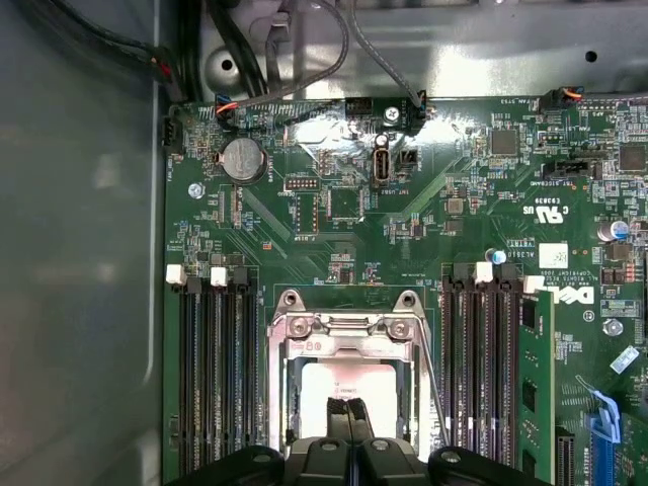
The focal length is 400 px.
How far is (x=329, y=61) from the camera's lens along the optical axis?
0.21 m

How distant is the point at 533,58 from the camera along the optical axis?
200mm

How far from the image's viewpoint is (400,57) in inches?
8.05

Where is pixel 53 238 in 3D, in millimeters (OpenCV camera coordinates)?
(-87, -3, 127)

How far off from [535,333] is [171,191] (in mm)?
177

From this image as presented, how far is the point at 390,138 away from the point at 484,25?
0.08 meters

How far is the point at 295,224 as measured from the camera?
19.3cm

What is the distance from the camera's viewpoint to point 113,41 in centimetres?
14.1

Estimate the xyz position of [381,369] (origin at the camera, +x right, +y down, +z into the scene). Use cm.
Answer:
(2.5, 5.4, 18.0)

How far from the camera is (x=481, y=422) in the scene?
18.2cm

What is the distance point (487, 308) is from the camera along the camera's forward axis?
0.18m

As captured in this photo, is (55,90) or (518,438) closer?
(55,90)

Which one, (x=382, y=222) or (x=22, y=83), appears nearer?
(x=22, y=83)

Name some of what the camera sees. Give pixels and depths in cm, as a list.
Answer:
- lever [432, 379]: 18.4 cm
- silver cpu cover [344, 330]: 18.4 cm
- green module [534, 386]: 16.4 cm

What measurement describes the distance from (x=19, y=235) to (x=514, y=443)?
0.684 ft

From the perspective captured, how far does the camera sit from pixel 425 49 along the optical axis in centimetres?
20.4

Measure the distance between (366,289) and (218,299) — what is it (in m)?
0.07

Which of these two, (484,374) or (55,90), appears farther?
(484,374)
